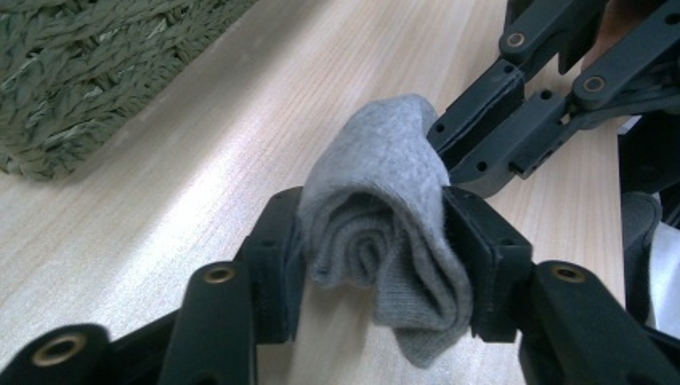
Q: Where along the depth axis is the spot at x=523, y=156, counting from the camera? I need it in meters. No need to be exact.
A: 0.11
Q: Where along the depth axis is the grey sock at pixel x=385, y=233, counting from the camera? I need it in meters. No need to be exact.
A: 0.08
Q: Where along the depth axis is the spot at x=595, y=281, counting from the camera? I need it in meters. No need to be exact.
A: 0.06
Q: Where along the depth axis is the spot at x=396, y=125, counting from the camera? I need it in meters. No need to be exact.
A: 0.09
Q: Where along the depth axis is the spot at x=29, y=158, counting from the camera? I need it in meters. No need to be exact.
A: 0.09
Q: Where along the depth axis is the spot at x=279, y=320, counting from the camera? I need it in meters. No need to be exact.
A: 0.07
